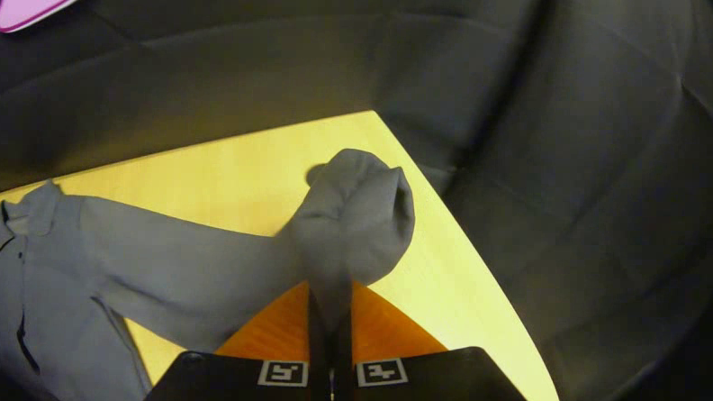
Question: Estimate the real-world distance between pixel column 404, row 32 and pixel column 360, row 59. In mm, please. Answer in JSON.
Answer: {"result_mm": 69}

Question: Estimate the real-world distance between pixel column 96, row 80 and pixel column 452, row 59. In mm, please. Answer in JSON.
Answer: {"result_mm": 476}

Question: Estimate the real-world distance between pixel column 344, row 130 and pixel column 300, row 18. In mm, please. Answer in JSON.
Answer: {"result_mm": 181}

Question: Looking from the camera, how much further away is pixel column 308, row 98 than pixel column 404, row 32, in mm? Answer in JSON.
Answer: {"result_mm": 68}

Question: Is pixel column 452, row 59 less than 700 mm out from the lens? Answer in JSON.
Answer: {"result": true}

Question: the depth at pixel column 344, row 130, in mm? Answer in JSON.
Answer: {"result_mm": 378}

